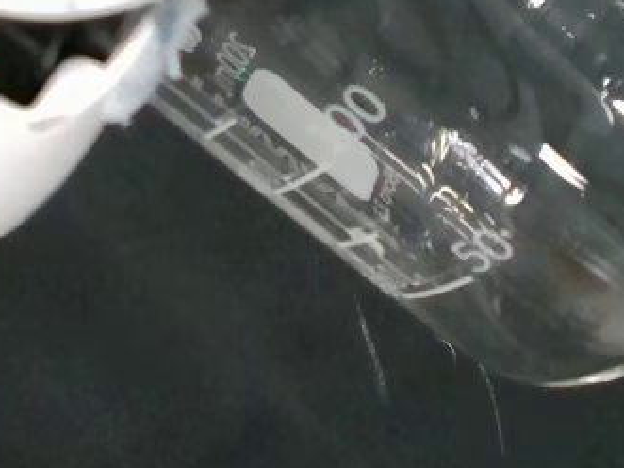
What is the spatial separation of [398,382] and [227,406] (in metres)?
0.048

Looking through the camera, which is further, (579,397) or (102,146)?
(579,397)

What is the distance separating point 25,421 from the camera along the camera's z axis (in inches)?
10.06

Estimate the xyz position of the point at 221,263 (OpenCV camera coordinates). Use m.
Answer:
(-0.022, 0.007, 0.274)

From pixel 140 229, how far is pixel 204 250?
0.055ft

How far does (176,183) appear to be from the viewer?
0.877 feet

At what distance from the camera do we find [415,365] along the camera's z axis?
30.0 centimetres

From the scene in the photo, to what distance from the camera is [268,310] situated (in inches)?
11.04

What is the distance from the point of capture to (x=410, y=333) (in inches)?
11.76

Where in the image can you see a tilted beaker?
[515, 102]

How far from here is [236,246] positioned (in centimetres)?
27.5

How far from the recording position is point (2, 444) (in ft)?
0.831

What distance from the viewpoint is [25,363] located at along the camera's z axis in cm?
25.4

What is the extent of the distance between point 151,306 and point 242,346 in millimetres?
26

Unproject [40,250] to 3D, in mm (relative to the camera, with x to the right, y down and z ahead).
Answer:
(-61, 4, 254)

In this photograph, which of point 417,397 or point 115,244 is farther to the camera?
point 417,397
